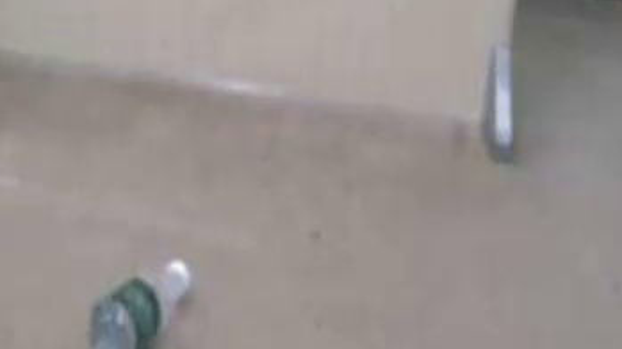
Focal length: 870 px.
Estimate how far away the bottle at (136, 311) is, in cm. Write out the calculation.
Actual span: about 7.6 cm
Endpoints: (108, 293), (163, 329)
Span in pixels = sqrt((163 - 108)^2 + (329 - 293)^2) = 66 px
Distance = focal length * actual span / span in pixels = 870 * 7.6 / 66 = 100.2 cm
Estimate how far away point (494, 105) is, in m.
1.507
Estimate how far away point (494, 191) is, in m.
1.356
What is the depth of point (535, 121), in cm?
161.0
